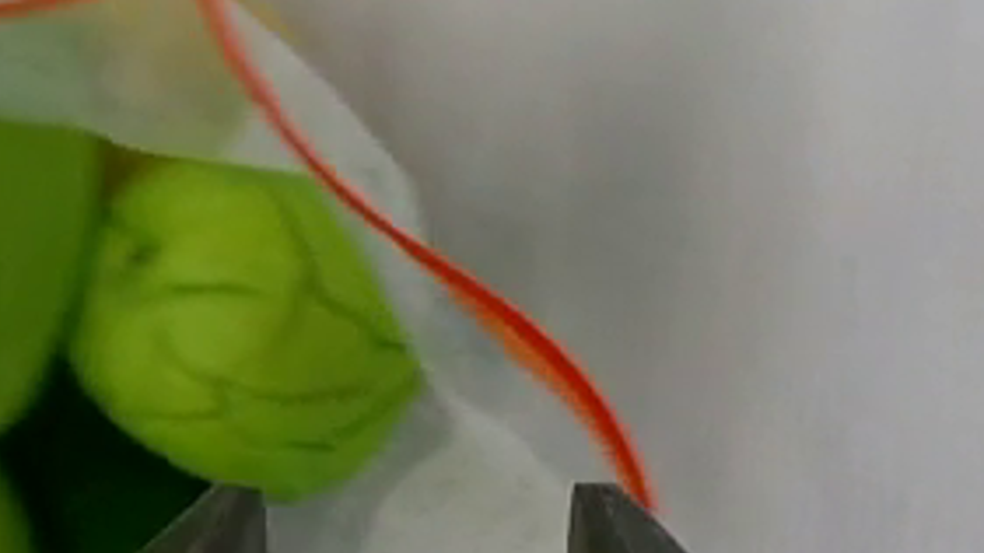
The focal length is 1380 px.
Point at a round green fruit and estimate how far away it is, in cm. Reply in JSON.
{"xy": [243, 344], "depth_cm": 24.5}
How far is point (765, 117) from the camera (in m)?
0.291
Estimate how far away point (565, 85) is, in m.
0.308
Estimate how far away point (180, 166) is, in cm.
25.7
